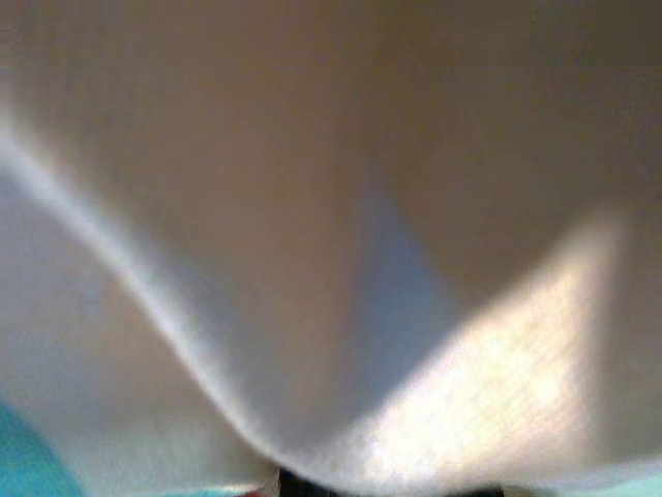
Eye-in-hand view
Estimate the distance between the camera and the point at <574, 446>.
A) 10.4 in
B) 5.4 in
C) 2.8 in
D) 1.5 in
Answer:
C
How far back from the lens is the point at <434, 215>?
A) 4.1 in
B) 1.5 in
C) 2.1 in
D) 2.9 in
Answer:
D
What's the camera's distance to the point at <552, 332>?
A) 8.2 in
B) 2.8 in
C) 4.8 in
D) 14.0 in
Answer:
B
